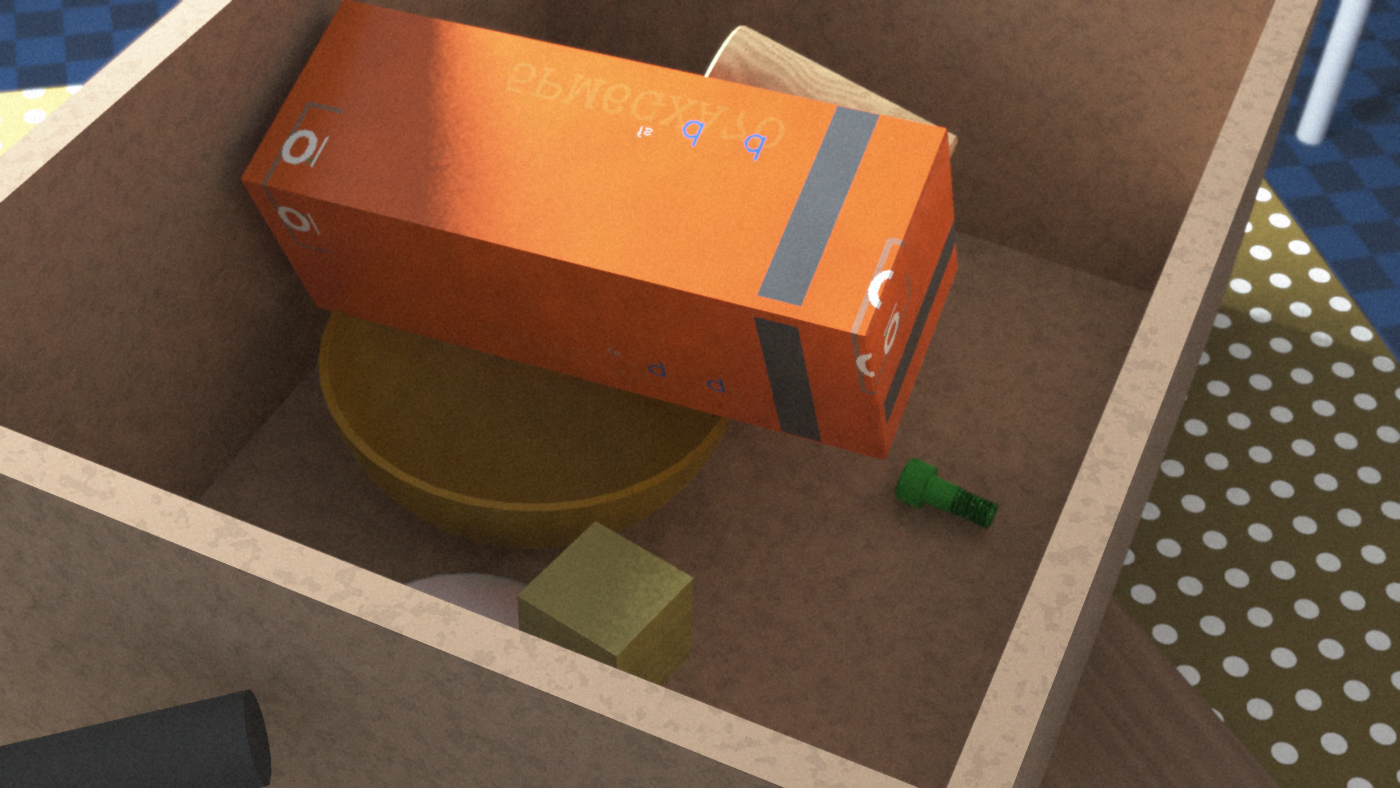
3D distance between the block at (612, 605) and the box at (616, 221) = 4.3 in
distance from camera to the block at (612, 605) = 21.6 in
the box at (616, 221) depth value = 22.3 in
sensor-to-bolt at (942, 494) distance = 26.3 in
